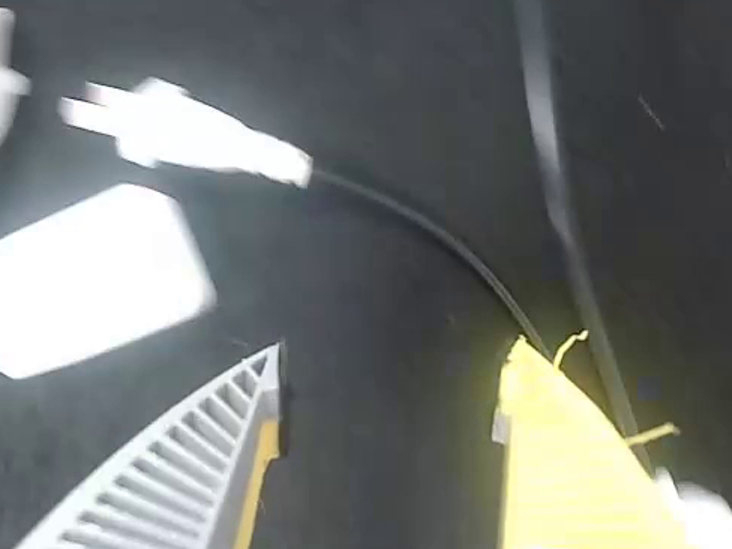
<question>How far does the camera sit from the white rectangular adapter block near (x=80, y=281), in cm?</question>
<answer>~15cm</answer>
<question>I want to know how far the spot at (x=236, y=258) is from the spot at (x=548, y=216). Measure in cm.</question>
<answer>~8cm</answer>
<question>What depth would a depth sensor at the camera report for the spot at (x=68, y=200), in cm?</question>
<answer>~17cm</answer>
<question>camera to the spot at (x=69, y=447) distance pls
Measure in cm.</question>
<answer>~17cm</answer>
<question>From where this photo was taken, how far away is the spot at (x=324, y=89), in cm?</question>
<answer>~18cm</answer>
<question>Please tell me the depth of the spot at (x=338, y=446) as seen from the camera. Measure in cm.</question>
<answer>~18cm</answer>
